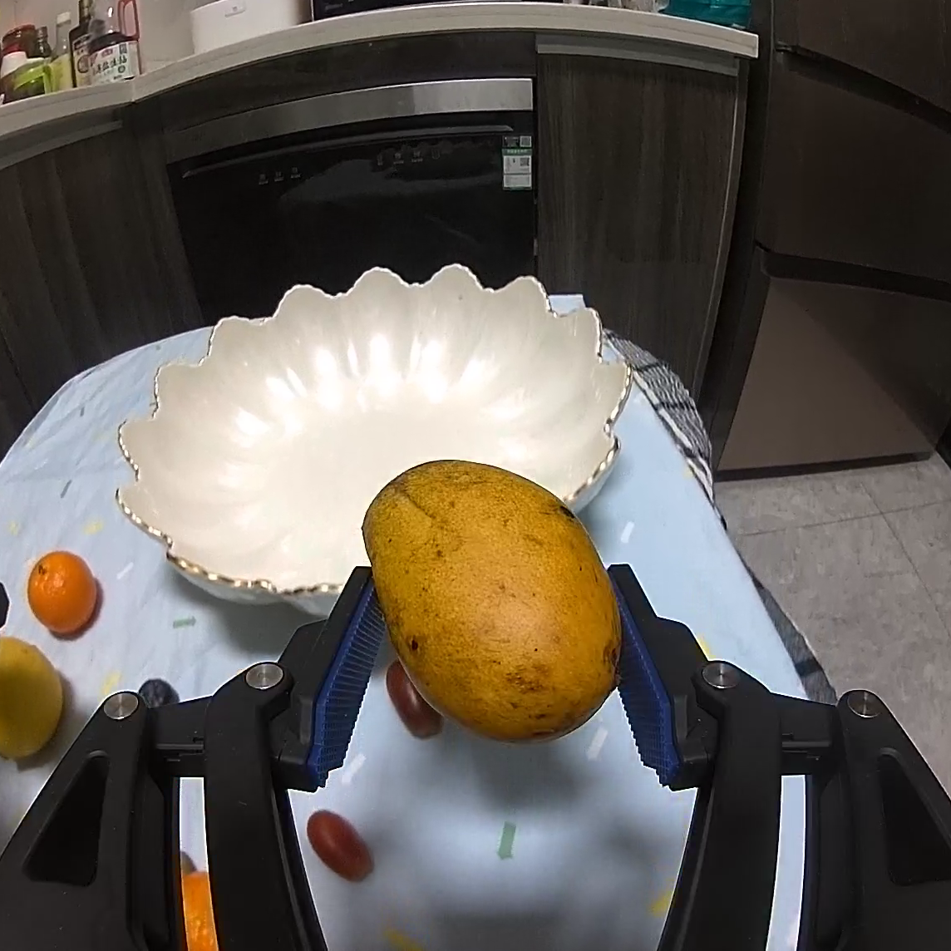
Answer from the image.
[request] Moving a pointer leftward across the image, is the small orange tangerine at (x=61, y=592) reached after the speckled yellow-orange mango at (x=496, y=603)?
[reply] Yes
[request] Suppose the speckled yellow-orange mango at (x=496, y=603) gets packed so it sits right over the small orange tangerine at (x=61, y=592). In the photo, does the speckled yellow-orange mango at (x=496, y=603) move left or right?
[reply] Left
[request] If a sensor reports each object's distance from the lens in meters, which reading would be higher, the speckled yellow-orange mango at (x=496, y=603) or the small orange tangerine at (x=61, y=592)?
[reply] The small orange tangerine
